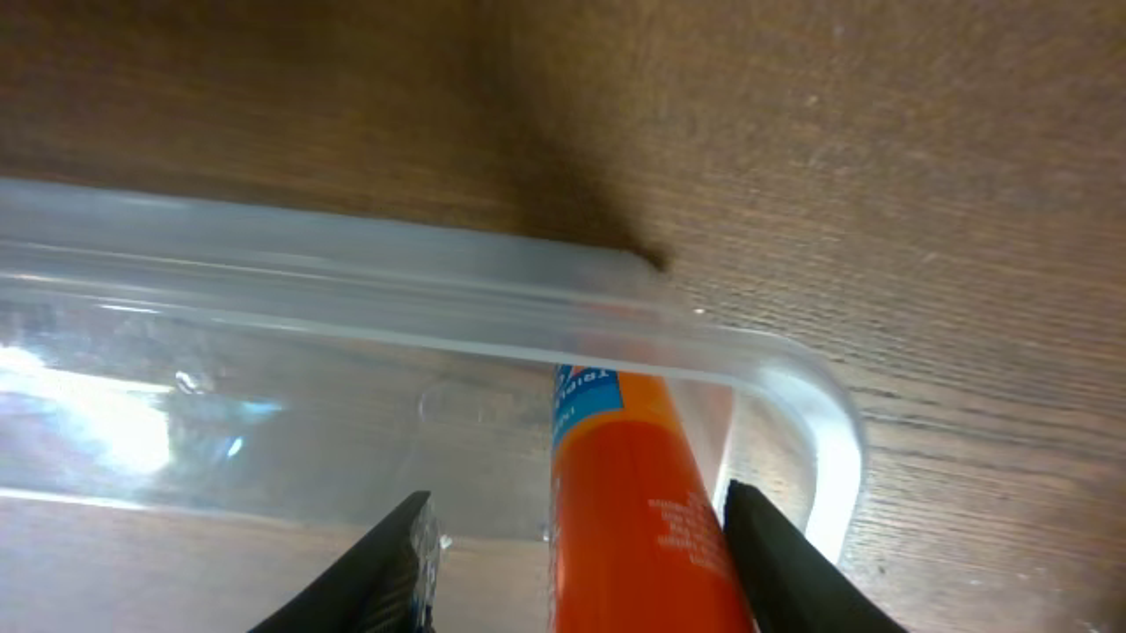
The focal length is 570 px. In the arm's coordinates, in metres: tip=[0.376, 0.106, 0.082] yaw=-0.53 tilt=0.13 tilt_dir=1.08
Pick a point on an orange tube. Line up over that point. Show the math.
Orange tube: at (611, 421)
Going straight down, the gripper lands at: (560, 340)
Offset right in the image ≈ 0.011 m
Offset up in the image ≈ 0.010 m, after correcting for the viewing angle (in raw pixels, the point is below the landing spot)
Image right, in the arm's axes = (cos(yaw), sin(yaw)) = (cos(-0.53), sin(-0.53)) = (0.863, -0.506)
Image up, in the arm's axes = (-sin(yaw), cos(yaw)) = (0.506, 0.863)
Move = offset right · image right + offset up · image up = 0.011 · (0.863, -0.506) + 0.010 · (0.506, 0.863) = (0.015, 0.003) m
Goal = tip + move = (0.376, 0.106) + (0.015, 0.003) = (0.391, 0.109) m
Length of the move = √(0.015² + 0.003²) = 0.015 m
Lined up already (within 0.02 m)? 0.015 < 0.02, so yes
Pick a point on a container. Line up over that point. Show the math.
Container: at (275, 366)
Going straight down, the gripper lands at: (560, 340)
Offset right in the image ≈ -0.095 m
Offset up in the image ≈ -0.013 m
Image right, in the arm's axes = (cos(yaw), sin(yaw)) = (cos(-0.53), sin(-0.53)) = (0.863, -0.506)
Image up, in the arm's axes = (-sin(yaw), cos(yaw)) = (0.506, 0.863)
Move = offset right · image right + offset up · image up = -0.095 · (0.863, -0.506) + (-0.013) · (0.506, 0.863) = (-0.089, 0.037) m
Goal = tip + move = (0.376, 0.106) + (-0.089, 0.037) = (0.287, 0.143) m
Length of the move = √((-0.089)² + 0.037²) = 0.096 m
Lined up already (within 0.02 m)? 0.096 ≥ 0.02, so no
